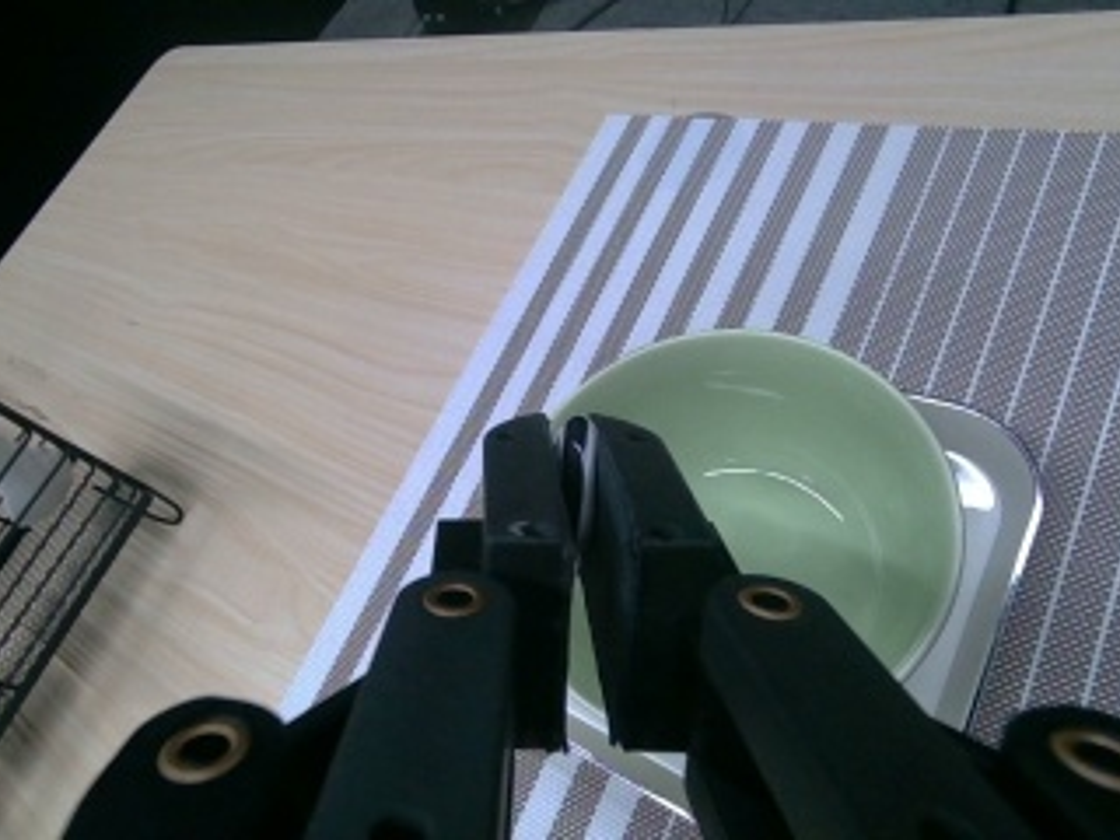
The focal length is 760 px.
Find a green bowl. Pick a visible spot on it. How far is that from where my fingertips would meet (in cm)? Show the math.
Where the fingertips would meet: at (549, 464), depth ≈ 11.2 cm
Green bowl: at (806, 449), depth ≈ 24.2 cm
Forward = object depth - fingertip depth = 24.2 - 11.2 = 13.0 cm
Right of the fingertips ≈ 9.2 cm
Down from the fingertips ≈ 0.3 cm
Total distance = sqrt(forward^2 + right^2 + down^2) = sqrt(13.0^2 + 9.2^2 + 0.3^2) = 15.9 cm
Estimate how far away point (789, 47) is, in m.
0.374
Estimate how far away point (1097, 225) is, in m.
0.270
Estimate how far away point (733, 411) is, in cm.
24.6
